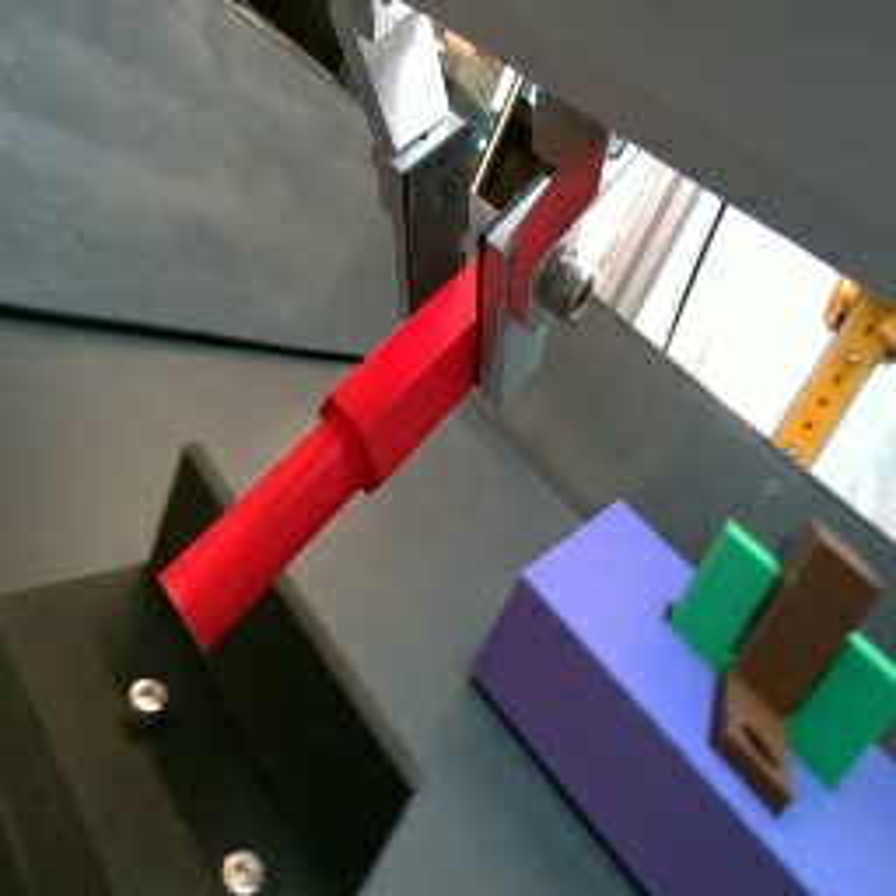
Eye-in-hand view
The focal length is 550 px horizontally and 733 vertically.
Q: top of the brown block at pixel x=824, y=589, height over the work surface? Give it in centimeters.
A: About 13.2 centimeters.
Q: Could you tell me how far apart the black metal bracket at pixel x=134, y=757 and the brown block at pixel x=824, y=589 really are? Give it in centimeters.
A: About 30.3 centimeters.
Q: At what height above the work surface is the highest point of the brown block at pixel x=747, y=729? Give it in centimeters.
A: About 6.4 centimeters.
